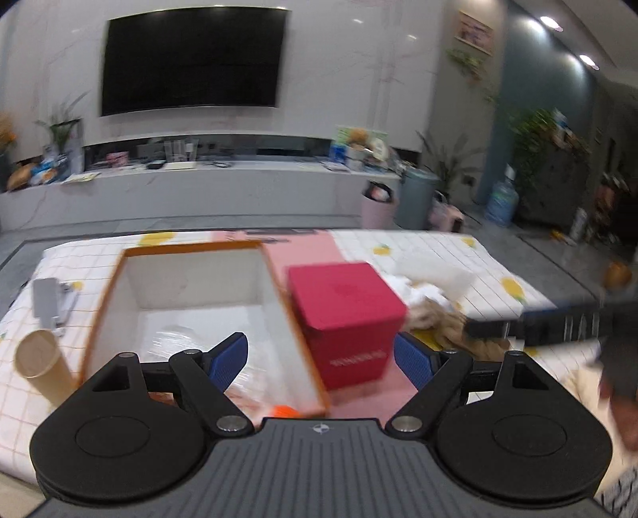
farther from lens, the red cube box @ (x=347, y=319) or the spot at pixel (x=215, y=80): the spot at pixel (x=215, y=80)
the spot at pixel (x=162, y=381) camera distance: 0.08 m
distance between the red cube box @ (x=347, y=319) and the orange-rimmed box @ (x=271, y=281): 0.11 m
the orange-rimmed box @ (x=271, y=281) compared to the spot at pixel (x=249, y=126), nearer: the orange-rimmed box @ (x=271, y=281)
